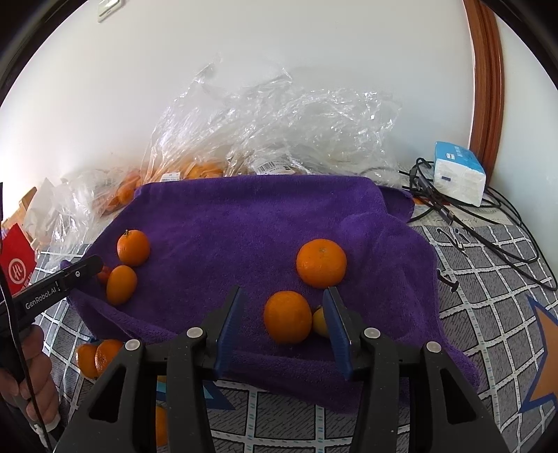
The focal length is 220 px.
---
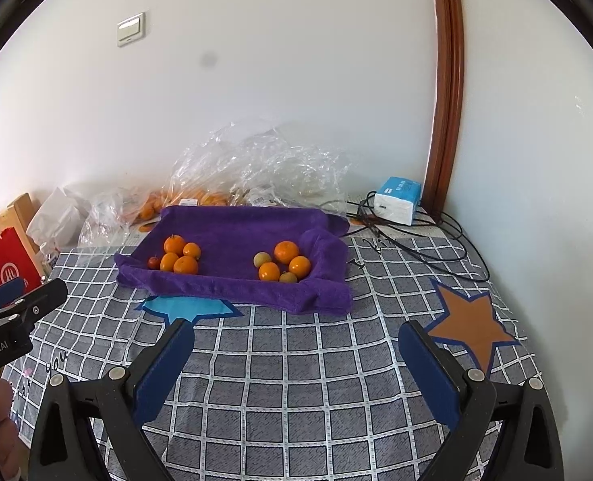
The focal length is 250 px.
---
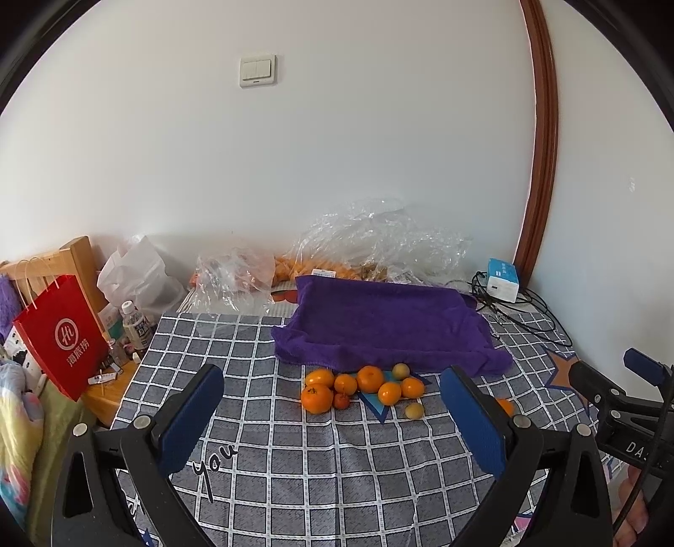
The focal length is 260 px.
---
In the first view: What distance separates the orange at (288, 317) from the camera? approx. 124 millimetres
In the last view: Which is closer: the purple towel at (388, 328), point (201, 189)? the purple towel at (388, 328)
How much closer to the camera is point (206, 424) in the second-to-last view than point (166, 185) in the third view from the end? 88 millimetres
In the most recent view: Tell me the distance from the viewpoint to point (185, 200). approx. 579 millimetres
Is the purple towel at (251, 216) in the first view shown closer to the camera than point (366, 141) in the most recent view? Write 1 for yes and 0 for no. 1
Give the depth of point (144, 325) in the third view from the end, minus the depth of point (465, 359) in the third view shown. -252 millimetres
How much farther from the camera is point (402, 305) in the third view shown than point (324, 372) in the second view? 285 millimetres
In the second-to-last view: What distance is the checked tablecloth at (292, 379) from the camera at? approx. 244 millimetres
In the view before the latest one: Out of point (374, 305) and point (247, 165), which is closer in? point (374, 305)
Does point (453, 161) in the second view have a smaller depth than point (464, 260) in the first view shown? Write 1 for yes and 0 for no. 0
